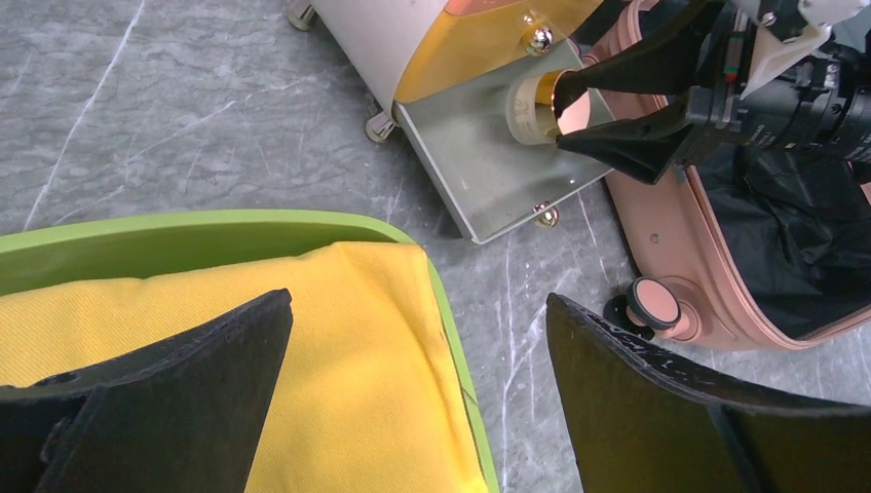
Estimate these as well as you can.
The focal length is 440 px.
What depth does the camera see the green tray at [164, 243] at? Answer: 9.4 in
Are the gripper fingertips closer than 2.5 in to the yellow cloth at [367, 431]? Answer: No
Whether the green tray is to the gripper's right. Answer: No
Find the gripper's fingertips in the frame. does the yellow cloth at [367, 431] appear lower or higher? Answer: Lower
